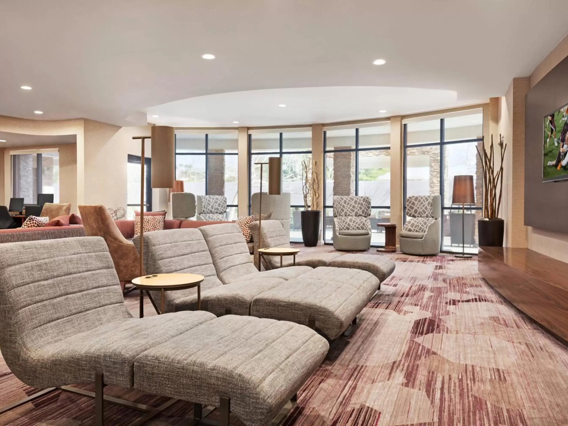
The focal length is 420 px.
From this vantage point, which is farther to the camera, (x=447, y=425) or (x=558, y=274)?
(x=558, y=274)

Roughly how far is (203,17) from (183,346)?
3563 mm

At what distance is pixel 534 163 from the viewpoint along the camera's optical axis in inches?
209

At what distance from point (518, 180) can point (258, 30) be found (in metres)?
4.27

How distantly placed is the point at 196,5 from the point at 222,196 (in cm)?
704

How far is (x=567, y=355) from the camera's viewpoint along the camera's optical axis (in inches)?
112

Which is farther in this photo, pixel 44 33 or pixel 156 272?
pixel 44 33

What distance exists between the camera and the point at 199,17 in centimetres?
422

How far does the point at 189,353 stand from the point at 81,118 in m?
9.13

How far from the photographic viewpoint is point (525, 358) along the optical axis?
9.12 ft

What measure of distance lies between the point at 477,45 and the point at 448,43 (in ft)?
1.17

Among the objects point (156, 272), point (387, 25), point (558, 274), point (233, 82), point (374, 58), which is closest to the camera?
point (156, 272)

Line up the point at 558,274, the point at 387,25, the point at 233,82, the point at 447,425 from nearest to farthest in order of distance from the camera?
the point at 447,425
the point at 558,274
the point at 387,25
the point at 233,82

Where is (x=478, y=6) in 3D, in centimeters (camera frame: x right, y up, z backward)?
(180, 191, -386)

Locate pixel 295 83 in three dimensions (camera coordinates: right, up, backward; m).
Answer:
(0.18, 1.98, -6.44)

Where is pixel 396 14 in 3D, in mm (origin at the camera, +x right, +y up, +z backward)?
(1094, 1941, -4086)

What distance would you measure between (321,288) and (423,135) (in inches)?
298

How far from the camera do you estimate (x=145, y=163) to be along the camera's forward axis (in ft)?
38.3

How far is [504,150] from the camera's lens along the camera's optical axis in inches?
266

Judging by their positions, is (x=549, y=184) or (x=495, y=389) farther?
(x=549, y=184)

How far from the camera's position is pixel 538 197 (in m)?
5.13

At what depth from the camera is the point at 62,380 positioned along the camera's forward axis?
181 cm

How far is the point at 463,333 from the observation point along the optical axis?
131 inches
